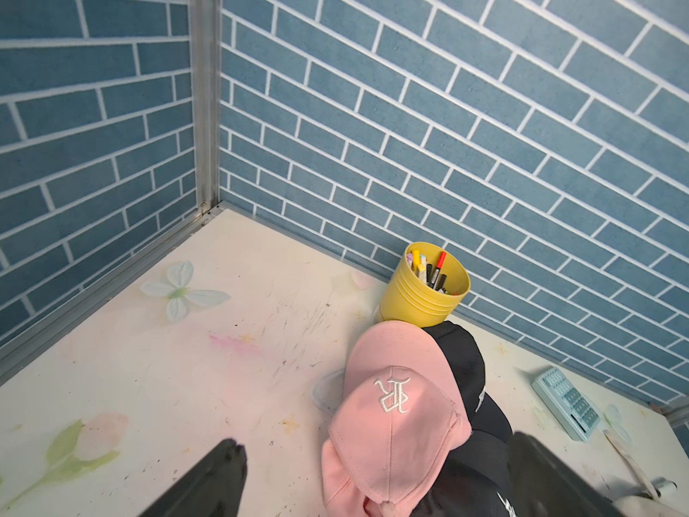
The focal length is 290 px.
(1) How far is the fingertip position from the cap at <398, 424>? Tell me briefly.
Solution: Approximately 24.7 centimeters.
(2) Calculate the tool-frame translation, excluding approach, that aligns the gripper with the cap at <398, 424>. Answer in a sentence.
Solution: The gripper should go 2.5 centimeters right and 19.2 centimeters down.
